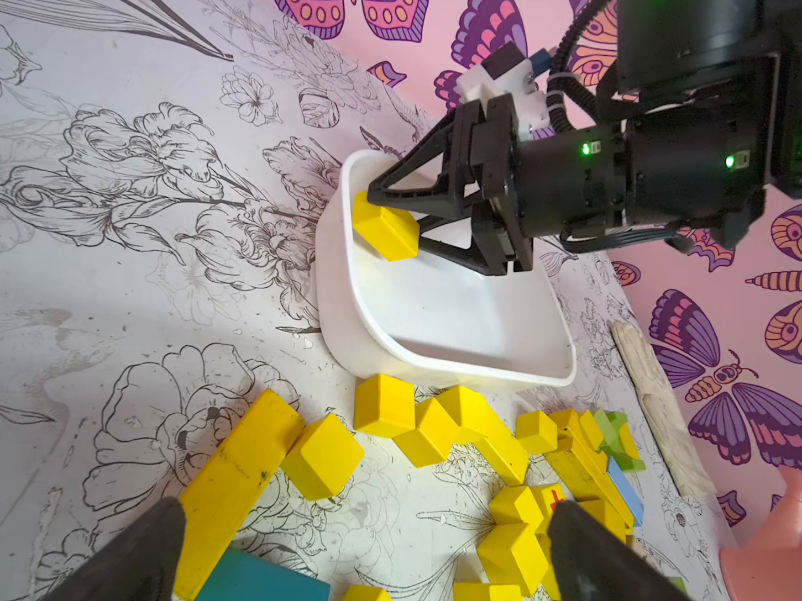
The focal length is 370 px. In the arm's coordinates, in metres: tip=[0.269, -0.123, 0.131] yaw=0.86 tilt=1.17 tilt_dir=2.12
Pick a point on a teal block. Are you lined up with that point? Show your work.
Teal block: pixel (258, 599)
Going straight down, the gripper lands at: (231, 548)
Offset right in the picture ≈ 0.013 m
Offset up in the picture ≈ -0.018 m
Picture right, in the arm's axes = (cos(yaw), sin(yaw)) = (cos(0.86), sin(0.86)) = (0.652, 0.758)
Picture up, in the arm's axes = (-sin(yaw), cos(yaw)) = (-0.758, 0.652)
Move = offset right × picture right + offset up × picture up = 0.013 × (0.652, 0.758) + (-0.018) × (-0.758, 0.652) = (0.022, -0.002) m
New position = tip + move = (0.269, -0.123) + (0.022, -0.002) = (0.291, -0.125) m
Distance to move = √(0.022² + (-0.002)²) = 0.022 m
Lined up (within 0.02 m)? 0.022 ≥ 0.02, so no
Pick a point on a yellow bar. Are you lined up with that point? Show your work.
Yellow bar: pixel (235, 479)
Going straight down, the gripper lands at: (231, 548)
Offset right in the picture ≈ -0.004 m
Offset up in the picture ≈ 0.027 m
Picture right, in the arm's axes = (cos(yaw), sin(yaw)) = (cos(0.86), sin(0.86)) = (0.652, 0.758)
Picture up, in the arm's axes = (-sin(yaw), cos(yaw)) = (-0.758, 0.652)
Move = offset right × picture right + offset up × picture up = -0.004 × (0.652, 0.758) + 0.027 × (-0.758, 0.652) = (-0.023, 0.015) m
New position = tip + move = (0.269, -0.123) + (-0.023, 0.015) = (0.246, -0.108) m
Distance to move = √((-0.023)² + 0.015²) = 0.027 m
Lined up (within 0.02 m)? 0.027 ≥ 0.02, so no
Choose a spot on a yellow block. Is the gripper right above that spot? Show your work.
Yellow block: pixel (384, 229)
Going straight down, the gripper lands at: (231, 548)
Offset right in the picture ≈ 0.070 m
Offset up in the picture ≈ 0.207 m
Picture right, in the arm's axes = (cos(yaw), sin(yaw)) = (cos(0.86), sin(0.86)) = (0.652, 0.758)
Picture up, in the arm's axes = (-sin(yaw), cos(yaw)) = (-0.758, 0.652)
Move = offset right × picture right + offset up × picture up = 0.070 × (0.652, 0.758) + 0.207 × (-0.758, 0.652) = (-0.111, 0.188) m
New position = tip + move = (0.269, -0.123) + (-0.111, 0.188) = (0.158, 0.065) m
Distance to move = √((-0.111)² + 0.188²) = 0.218 m
Lined up (within 0.02 m)? 0.218 ≥ 0.02, so no
